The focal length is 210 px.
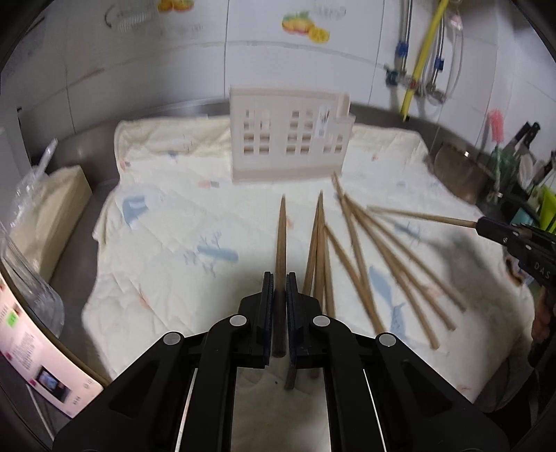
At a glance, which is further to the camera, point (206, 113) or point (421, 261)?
point (206, 113)

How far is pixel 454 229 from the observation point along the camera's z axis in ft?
0.92

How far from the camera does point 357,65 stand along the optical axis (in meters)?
0.35

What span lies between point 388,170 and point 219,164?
0.34 meters

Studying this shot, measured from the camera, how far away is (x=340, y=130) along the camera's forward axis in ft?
0.99

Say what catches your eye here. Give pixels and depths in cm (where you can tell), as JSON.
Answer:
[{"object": "beige box", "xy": [52, 208]}, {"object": "beige utensil holder", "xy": [288, 139], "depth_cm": 28.9}, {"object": "wooden chopstick", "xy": [279, 243], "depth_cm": 23.9}, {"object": "pale cloth", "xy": [166, 243], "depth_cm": 22.3}, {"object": "yellow hose", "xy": [424, 59]}]

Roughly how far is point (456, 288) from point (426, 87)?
1.705 feet

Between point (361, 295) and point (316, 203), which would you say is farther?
point (316, 203)

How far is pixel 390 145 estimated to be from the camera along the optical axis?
0.47 metres

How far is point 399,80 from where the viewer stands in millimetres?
353

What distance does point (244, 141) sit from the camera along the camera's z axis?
281 millimetres

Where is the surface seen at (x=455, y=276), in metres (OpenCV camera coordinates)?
(0.236, 0.069, 0.211)

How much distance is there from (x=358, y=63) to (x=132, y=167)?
19.74 inches

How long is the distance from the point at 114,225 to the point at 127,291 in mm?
106

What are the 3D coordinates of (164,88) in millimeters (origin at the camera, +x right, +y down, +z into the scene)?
(-207, -245, 286)

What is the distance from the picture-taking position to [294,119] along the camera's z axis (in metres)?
0.27

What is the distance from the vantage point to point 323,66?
1.120 feet

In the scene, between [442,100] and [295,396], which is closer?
[295,396]
